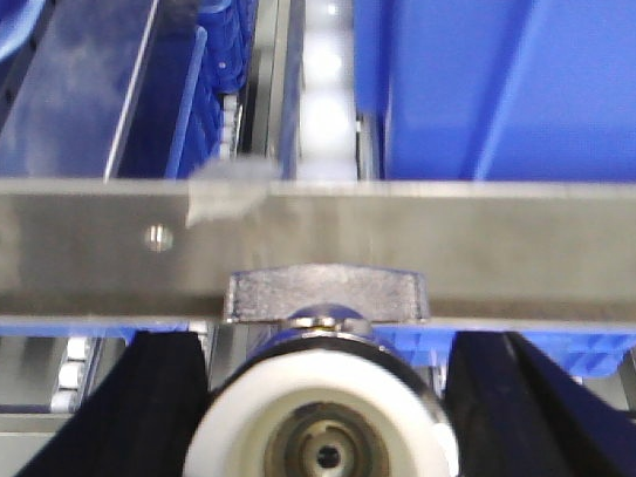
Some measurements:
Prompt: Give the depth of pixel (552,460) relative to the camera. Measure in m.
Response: It's 0.080 m away.

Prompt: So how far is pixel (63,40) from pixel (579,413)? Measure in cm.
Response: I get 23.7 cm.

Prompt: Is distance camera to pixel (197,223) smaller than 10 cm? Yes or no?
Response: No

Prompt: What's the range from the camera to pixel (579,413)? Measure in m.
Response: Roughly 0.083 m from the viewpoint.

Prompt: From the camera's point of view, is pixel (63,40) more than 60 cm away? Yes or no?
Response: No

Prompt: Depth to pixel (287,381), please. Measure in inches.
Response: Approximately 3.9 in.

